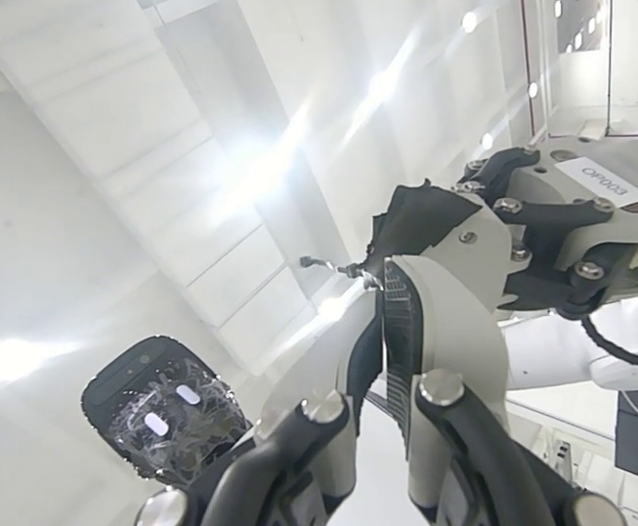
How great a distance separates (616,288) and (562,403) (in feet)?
21.016

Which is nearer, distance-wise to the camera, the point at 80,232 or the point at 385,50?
the point at 80,232

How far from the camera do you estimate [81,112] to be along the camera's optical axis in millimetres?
3195

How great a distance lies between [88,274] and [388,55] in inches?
141.94

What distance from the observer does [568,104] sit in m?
6.394

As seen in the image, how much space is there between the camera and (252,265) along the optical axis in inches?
169.56

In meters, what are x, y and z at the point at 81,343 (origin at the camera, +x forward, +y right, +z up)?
(3.565, -1.736, -0.628)

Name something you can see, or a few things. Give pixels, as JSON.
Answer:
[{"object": "thin stub", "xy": [327, 265]}]

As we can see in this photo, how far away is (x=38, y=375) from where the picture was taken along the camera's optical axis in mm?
3377

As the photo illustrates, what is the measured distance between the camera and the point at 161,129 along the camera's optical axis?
350.6cm

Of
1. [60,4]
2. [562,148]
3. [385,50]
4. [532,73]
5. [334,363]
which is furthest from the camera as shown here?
[532,73]

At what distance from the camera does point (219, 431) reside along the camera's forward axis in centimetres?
59.6

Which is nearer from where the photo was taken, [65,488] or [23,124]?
[23,124]

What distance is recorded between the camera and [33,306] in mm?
3385

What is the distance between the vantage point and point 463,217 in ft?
0.497

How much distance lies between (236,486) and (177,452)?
571mm

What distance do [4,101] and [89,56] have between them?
574mm

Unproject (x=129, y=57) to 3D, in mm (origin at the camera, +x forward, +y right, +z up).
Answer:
(3280, -1246, 1396)
